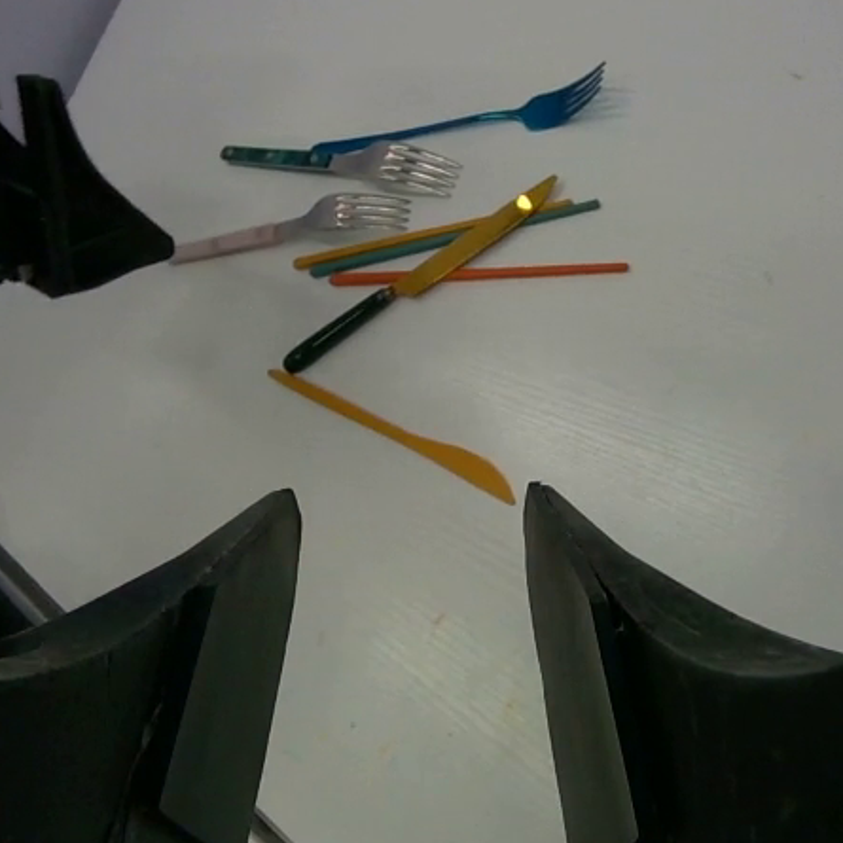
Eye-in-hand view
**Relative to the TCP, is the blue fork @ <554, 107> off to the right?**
Yes

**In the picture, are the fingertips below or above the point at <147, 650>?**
Above

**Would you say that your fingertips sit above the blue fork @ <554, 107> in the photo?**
No

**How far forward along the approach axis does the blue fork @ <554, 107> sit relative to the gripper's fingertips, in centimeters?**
31 centimeters

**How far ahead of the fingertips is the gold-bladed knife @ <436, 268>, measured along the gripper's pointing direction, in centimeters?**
25 centimeters

